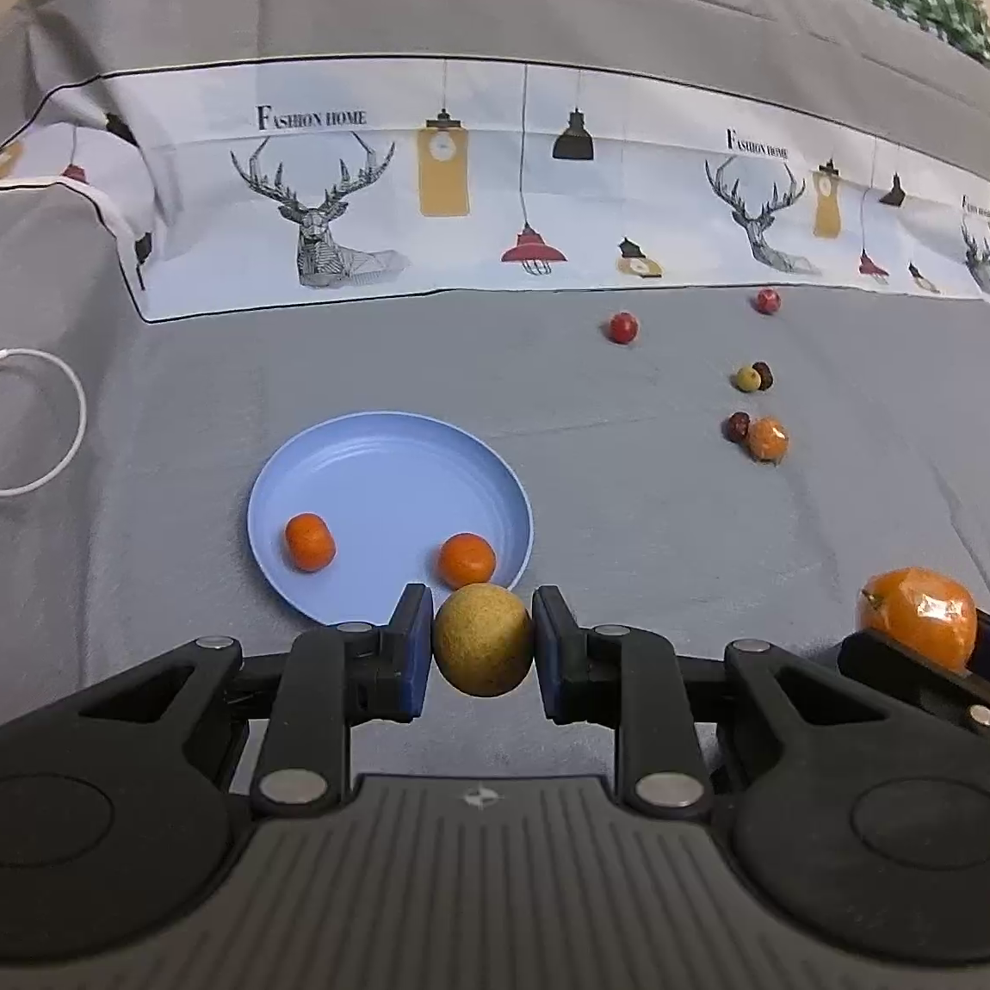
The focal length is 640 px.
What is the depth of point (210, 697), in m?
0.077
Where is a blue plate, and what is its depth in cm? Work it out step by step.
Pixel: (368, 436)
Opposite edges: (251, 549), (517, 478)
Size in pixels = sqrt((517 - 251)^2 + (549 - 478)^2) = 275 px
Actual size: about 19.7 cm
Depth = focal length * actual size / size in pixels = 640 * 19.7 / 275 = 45.8 cm
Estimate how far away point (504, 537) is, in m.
0.447
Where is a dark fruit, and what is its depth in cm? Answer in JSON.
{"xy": [737, 426], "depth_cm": 56.8}
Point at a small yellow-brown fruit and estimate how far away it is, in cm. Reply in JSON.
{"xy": [481, 640], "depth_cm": 12.6}
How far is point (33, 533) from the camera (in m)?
0.299
